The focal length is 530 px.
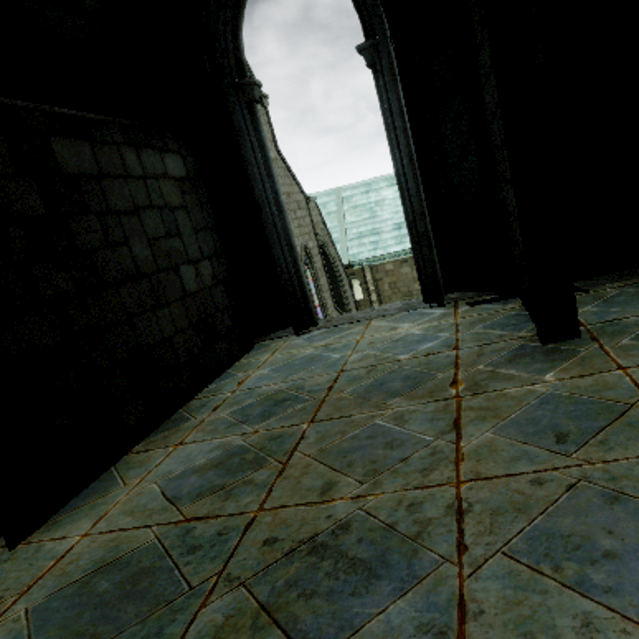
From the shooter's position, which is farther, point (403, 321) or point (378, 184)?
point (378, 184)

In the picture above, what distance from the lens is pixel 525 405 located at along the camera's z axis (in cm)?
346

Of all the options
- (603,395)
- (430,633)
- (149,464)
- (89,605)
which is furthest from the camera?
(149,464)

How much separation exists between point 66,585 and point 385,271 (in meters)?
39.8

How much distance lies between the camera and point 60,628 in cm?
263

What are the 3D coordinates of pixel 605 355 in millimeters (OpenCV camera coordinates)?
(2246, 283, 3885)

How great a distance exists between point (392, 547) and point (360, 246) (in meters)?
40.6

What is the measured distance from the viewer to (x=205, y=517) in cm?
326

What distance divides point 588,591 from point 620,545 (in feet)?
0.97

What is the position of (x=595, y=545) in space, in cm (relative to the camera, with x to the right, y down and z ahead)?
(115, 94, 203)

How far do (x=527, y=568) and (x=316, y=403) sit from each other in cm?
280

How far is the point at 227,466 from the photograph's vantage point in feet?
12.8

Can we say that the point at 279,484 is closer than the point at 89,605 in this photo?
No

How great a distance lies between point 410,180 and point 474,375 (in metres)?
3.32

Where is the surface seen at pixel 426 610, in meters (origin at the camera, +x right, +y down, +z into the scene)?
(0.43, 1.15, 1.99)

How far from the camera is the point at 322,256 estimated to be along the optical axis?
101ft

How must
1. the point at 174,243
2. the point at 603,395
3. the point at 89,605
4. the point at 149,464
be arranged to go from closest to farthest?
the point at 89,605
the point at 603,395
the point at 149,464
the point at 174,243

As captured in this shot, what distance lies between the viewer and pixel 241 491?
3.46 m

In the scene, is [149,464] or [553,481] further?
[149,464]

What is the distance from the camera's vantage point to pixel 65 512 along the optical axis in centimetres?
394

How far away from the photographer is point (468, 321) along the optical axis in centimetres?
596

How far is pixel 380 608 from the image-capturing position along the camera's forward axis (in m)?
2.08

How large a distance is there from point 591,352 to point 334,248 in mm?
30109
